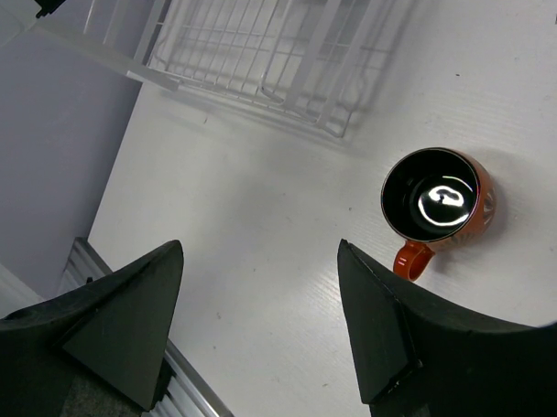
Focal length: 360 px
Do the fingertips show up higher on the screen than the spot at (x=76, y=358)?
Yes.
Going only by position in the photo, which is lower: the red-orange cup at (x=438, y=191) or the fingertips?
The fingertips.
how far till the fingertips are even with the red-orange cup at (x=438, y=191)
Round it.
Roughly 5 inches.
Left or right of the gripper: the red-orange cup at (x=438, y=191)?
Right.
